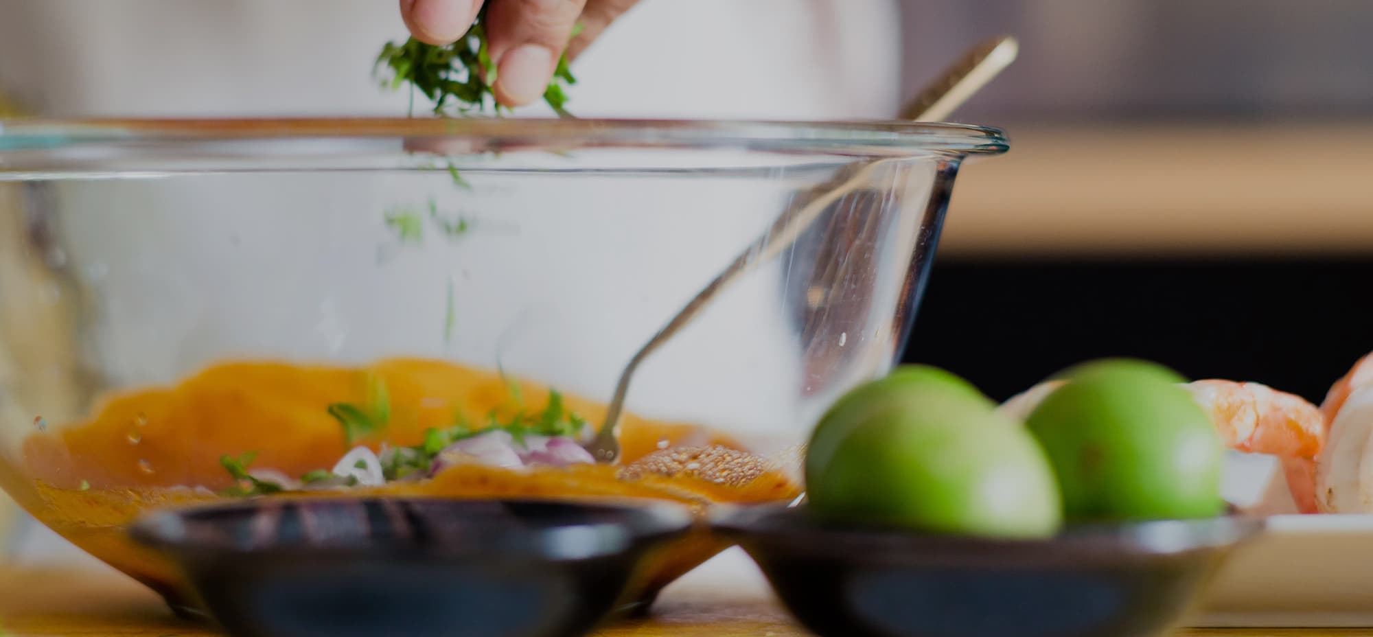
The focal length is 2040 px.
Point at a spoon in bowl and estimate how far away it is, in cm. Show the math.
Pixel: (804, 213)
Opposite edges: (586, 447), (1006, 36)
Span in the image = √((1006 - 586)² + (447 - 36)²) = 588 px
Actual span ≈ 15.1 cm
Distance from the camera = focal length · actual span / span in the image = 2040 · 15.1 / 588 = 52.4 cm
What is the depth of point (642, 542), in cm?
40.7
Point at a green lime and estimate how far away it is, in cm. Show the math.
Pixel: (938, 471)
Opposite edges: (809, 462), (1053, 482)
Span in the image = √((1053 - 809)² + (482 - 462)²) = 245 px
Actual span ≈ 5.1 cm
Distance from the camera = focal length · actual span / span in the image = 2040 · 5.1 / 245 = 42.5 cm
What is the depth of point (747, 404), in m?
0.52
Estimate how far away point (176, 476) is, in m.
0.51
